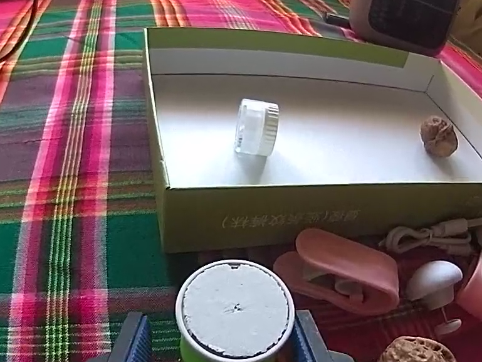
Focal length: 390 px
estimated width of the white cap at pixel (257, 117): 2.0 cm
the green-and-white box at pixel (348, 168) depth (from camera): 20.1 cm
